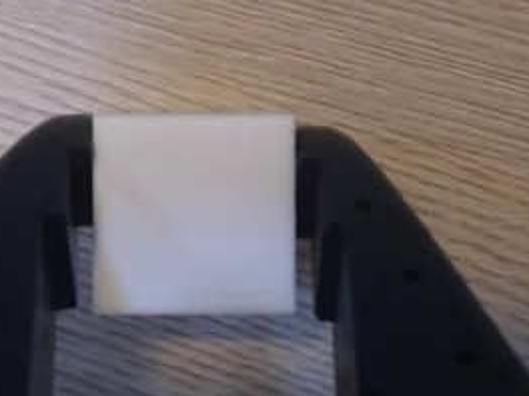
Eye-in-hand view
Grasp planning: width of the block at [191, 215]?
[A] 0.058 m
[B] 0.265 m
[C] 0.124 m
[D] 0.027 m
[D] 0.027 m
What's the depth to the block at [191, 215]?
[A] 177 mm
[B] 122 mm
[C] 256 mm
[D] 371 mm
[B] 122 mm
